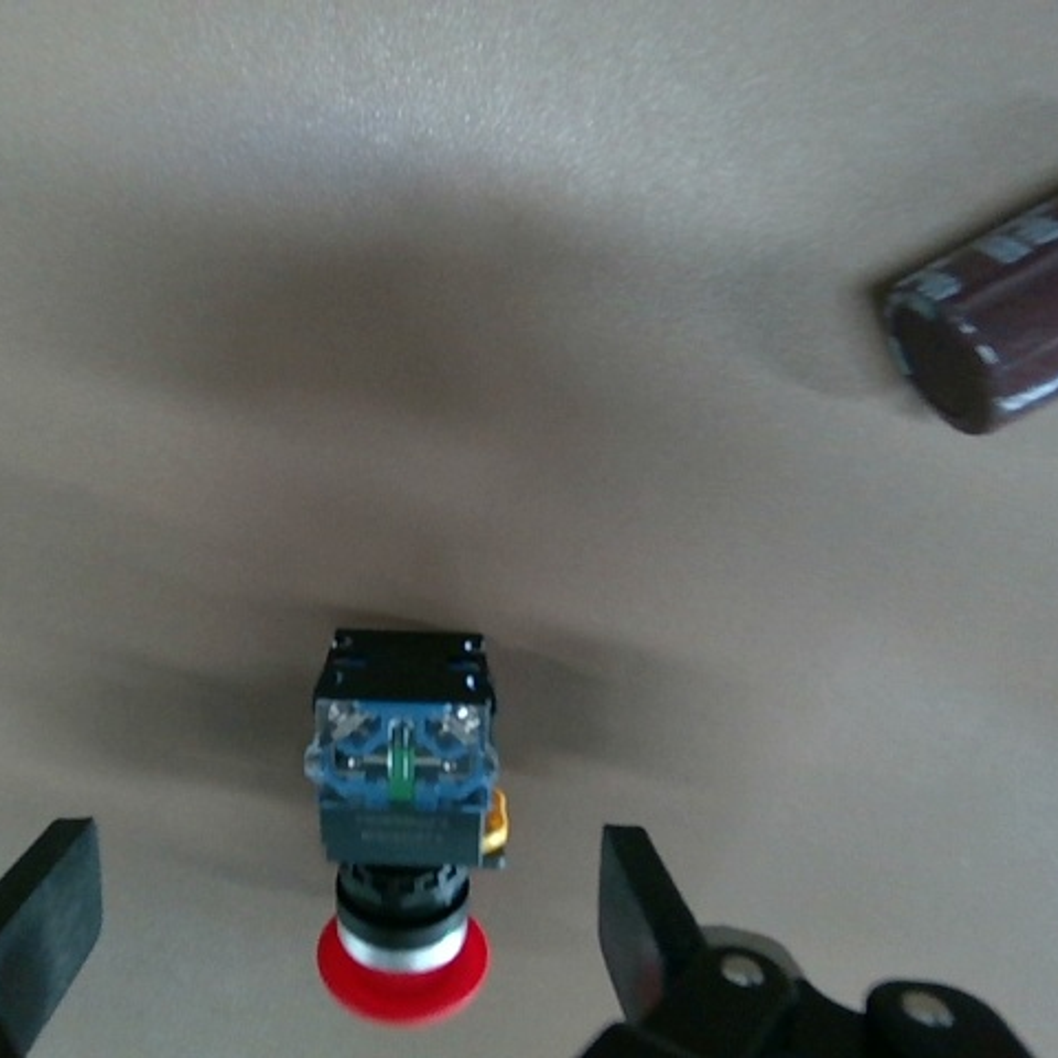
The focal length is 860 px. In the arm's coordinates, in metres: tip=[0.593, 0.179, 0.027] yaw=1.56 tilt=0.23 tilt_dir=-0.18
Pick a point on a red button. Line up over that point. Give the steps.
Red button: pixel (404, 847)
Going straight down, the gripper lands at: (359, 826)
Error right in the image ≈ 0.008 m
Error up in the image ≈ -0.005 m
Image right, in the arm's axes = (cos(yaw), sin(yaw)) = (cos(1.56), sin(1.56)) = (0.011, 1.000)
Image up, in the arm's axes = (-sin(yaw), cos(yaw)) = (-1.000, 0.011)
Move = error right × image right + error up × image up = 0.008 × (0.011, 1.000) + (-0.005) × (-1.000, 0.011) = (0.005, 0.008) m
Target = tip + move = (0.593, 0.179) + (0.005, 0.008) = (0.598, 0.187) m
Distance to move = √(0.005² + 0.008²) = 0.009 m
Already lined up (within 0.02 m)? 0.009 < 0.02, so yes
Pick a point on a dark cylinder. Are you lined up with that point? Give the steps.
Dark cylinder: pixel (1003, 320)
Going straight down, the gripper lands at: (359, 826)
Error right in the image ≈ 0.103 m
Error up in the image ≈ 0.097 m
Image right, in the arm's axes = (cos(yaw), sin(yaw)) = (cos(1.56), sin(1.56)) = (0.011, 1.000)
Image up, in the arm's axes = (-sin(yaw), cos(yaw)) = (-1.000, 0.011)
Move = error right × image right + error up × image up = 0.103 × (0.011, 1.000) + 0.097 × (-1.000, 0.011) = (-0.096, 0.104) m
Target = tip + move = (0.593, 0.179) + (-0.096, 0.104) = (0.497, 0.283) m
Distance to move = √((-0.096)² + 0.104²) = 0.142 m
Lined up (within 0.02 m)? 0.142 ≥ 0.02, so no
